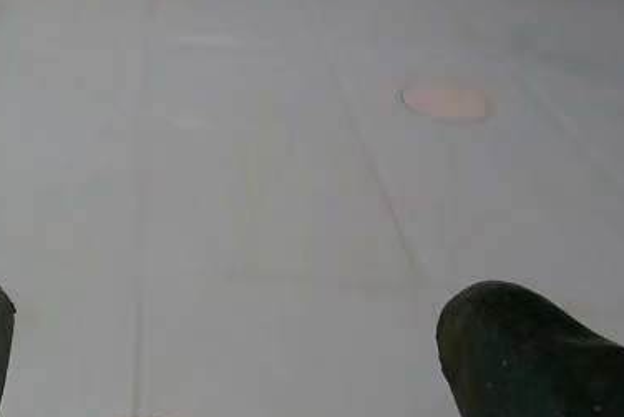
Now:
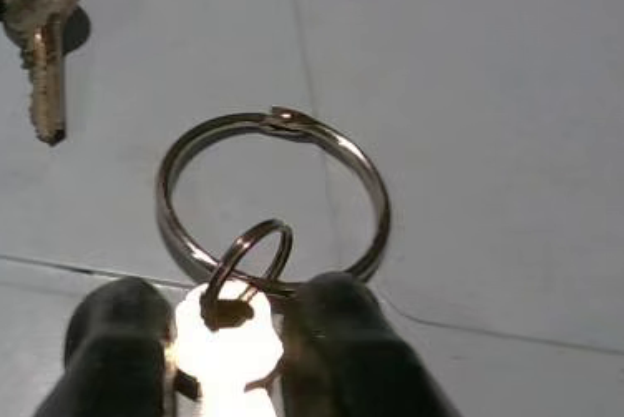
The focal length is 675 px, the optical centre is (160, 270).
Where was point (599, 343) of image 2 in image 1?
out of view
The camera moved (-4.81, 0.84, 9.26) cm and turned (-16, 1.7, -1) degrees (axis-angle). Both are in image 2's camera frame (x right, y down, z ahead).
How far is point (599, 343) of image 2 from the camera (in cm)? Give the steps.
Same point in image 1: out of view, so can't triangulate
Estimated depth ≈ 11.5 cm
